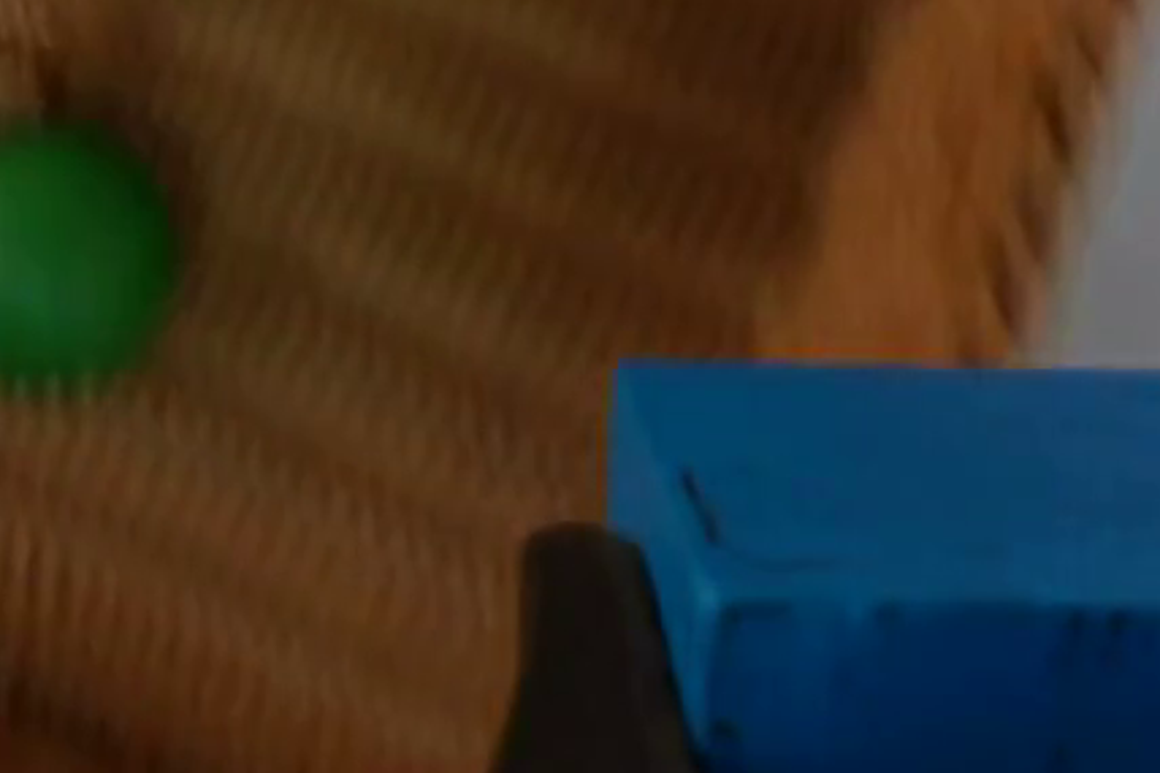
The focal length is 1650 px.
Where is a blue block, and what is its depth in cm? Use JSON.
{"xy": [928, 573], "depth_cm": 10.2}
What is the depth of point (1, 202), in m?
0.265
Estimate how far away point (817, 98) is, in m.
0.290
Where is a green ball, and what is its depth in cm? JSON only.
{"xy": [47, 253], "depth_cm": 26.1}
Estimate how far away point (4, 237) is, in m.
0.262
